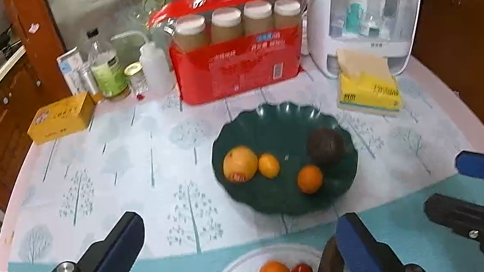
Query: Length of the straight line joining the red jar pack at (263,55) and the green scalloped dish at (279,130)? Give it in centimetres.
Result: My estimate is 16.1 centimetres.
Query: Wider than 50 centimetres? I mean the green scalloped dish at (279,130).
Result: no
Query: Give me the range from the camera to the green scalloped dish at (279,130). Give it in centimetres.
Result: 47.6 centimetres, roughly.
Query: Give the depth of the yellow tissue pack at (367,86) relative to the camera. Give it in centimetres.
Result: Somewhere near 46.4 centimetres.
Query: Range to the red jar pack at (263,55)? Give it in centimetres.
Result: Estimated at 50.9 centimetres.
